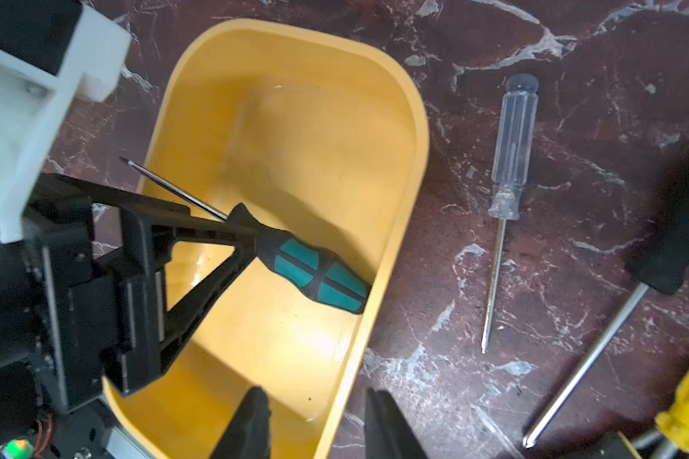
Question: Tell me whether the jaws would still fall short of the screwdriver at pixel 520,100 once pushed 31 cm along their axis. Return a boolean.
Answer: false

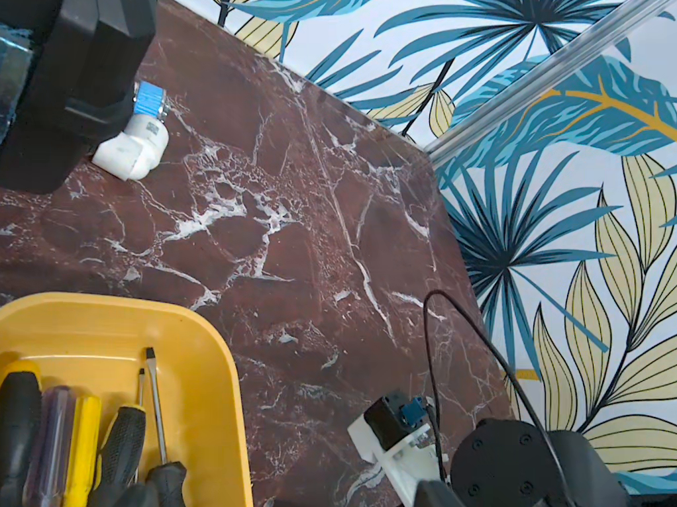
Question: Tell me whether the jaws would still fall short of the yellow-handled screwdriver at pixel 89,406 once pushed 28 cm along their axis. Return a boolean.
Answer: false

